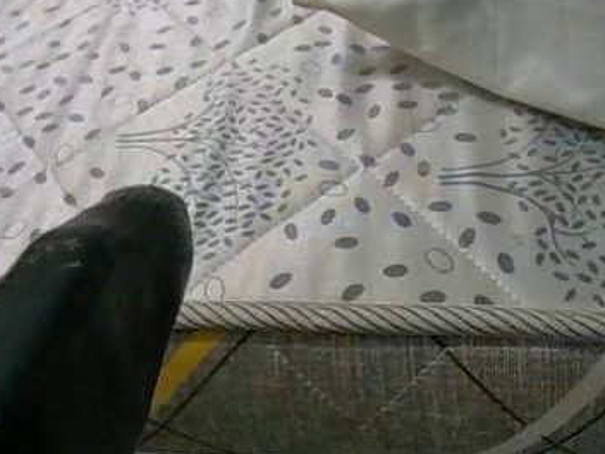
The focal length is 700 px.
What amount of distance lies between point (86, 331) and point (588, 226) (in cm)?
22.0

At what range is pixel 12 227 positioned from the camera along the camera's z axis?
1.013 ft

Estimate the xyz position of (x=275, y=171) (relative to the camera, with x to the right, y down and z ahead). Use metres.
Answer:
(-0.011, -0.024, 0.296)

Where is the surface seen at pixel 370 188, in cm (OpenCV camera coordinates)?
(2.8, -1.6, 28.1)

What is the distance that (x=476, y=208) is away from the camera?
10.41 inches

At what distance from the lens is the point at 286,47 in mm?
345

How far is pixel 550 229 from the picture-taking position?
25.3 centimetres

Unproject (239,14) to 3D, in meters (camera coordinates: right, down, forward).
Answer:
(-0.033, -0.113, 0.369)

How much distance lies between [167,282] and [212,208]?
19.7cm

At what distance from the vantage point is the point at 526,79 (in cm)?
27.6

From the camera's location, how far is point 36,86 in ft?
1.199

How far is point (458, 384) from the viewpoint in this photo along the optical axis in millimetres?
244

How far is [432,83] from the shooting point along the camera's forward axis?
30.9cm

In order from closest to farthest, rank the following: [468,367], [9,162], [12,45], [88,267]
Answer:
[88,267]
[468,367]
[9,162]
[12,45]

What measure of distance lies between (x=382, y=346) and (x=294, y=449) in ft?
0.202

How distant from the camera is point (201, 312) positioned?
0.845ft

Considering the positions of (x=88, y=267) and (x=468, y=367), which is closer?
(x=88, y=267)

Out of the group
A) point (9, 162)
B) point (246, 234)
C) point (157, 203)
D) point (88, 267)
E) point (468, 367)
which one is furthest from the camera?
point (9, 162)

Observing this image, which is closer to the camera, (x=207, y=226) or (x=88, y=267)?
(x=88, y=267)

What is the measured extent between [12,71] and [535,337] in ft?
0.978

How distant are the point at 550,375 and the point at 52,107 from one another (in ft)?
0.860

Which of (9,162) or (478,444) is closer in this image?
(478,444)

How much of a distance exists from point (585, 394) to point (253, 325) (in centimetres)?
11.7
